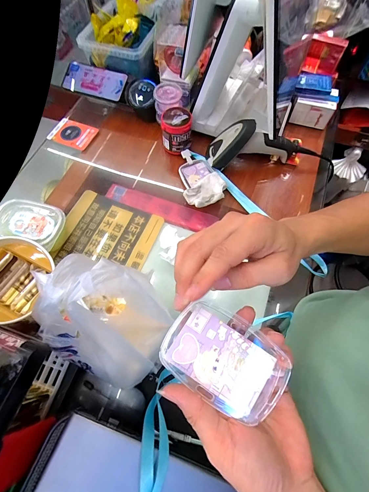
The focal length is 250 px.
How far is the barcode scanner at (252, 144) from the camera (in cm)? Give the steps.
Edge pixels: (211, 164), (312, 153)
True size: about 21.8 cm
Apparent size = sqrt((312 - 211)^2 + (164 - 153)^2) = 102 px
Distance = focal length * true size / apparent size = 250 * 21.8 / 102 = 53.4 cm
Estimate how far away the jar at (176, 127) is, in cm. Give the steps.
Edge pixels: (176, 106), (176, 155)
True size: about 10.9 cm
Apparent size = 155 - 106 = 49 px
Distance = focal length * true size / apparent size = 250 * 10.9 / 49 = 55.6 cm
